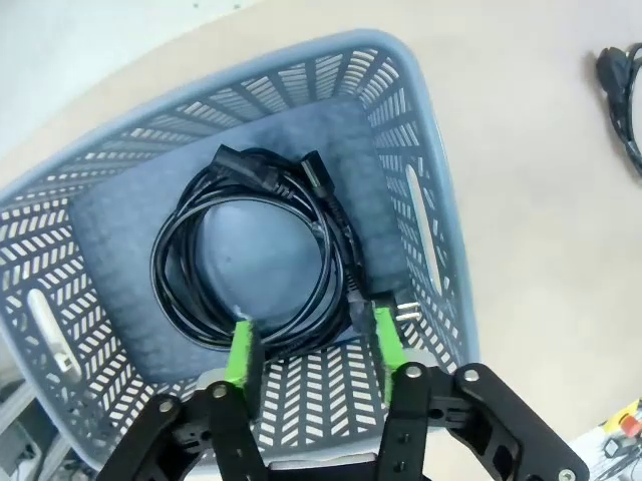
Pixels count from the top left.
**Question:** How far away does the point at (435, 102) sit from the point where this was shot, in centimeters? No need to be exact.
**Answer:** 27

**Question:** Please report the distance between the lens and the point at (38, 43). (in centimeters) No need to be exact.
**Answer:** 24

**Question:** How far is the point at (221, 200) from me, looking through this camera, in centimeters? No need to be exact.
**Answer:** 25

